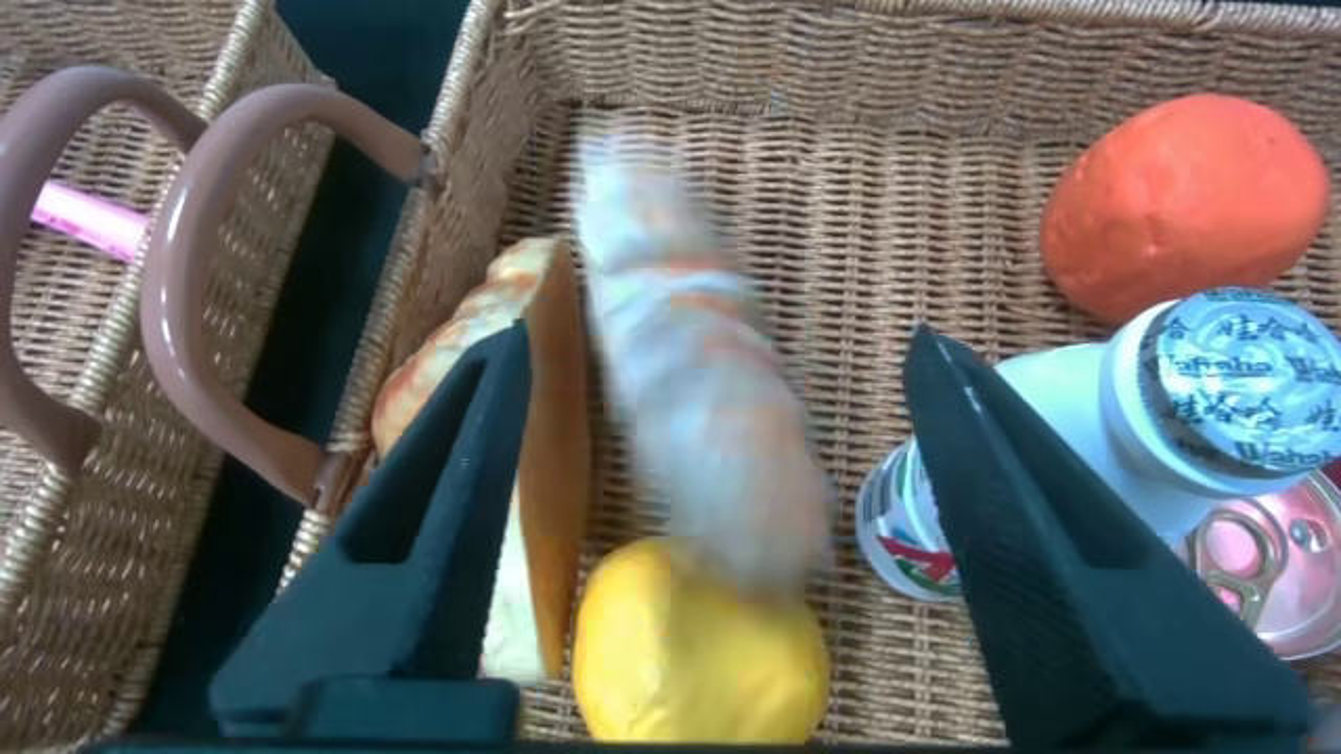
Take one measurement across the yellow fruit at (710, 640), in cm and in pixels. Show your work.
True size: about 6.4 cm
Edge pixels: (577, 638), (822, 643)
Size in pixels = sqrt((822 - 577)^2 + (643 - 638)^2) = 245 px
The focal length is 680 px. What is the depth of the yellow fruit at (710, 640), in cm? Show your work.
Depth = focal length * true size / size in pixels = 680 * 6.4 / 245 = 17.8 cm
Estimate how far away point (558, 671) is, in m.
0.175
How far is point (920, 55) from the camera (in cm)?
26.7
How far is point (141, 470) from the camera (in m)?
0.225
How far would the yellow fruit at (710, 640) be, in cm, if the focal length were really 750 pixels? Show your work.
Depth = focal length * true size / size in pixels = 750 * 6.4 / 245 = 19.6 cm
